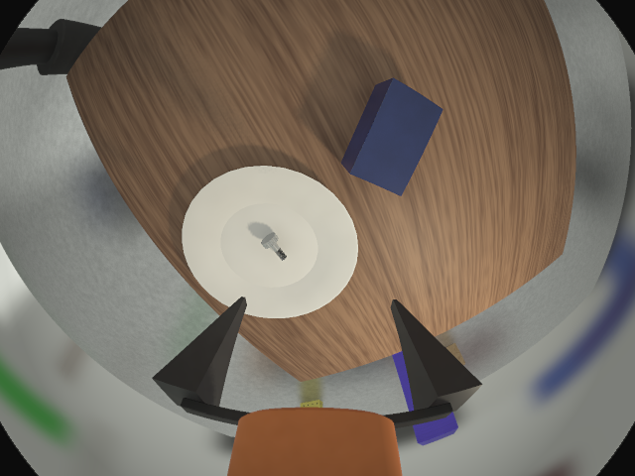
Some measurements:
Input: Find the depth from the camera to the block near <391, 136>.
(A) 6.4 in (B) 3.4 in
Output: (A) 6.4 in
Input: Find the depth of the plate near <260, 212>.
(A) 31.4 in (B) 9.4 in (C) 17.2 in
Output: (B) 9.4 in
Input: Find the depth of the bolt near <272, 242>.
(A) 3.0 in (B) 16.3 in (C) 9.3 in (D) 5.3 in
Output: (C) 9.3 in
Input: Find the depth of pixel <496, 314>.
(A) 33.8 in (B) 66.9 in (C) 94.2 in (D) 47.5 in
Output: (B) 66.9 in
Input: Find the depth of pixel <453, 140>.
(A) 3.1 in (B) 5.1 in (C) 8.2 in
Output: (C) 8.2 in
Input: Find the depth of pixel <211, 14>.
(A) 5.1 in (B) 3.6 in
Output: (A) 5.1 in
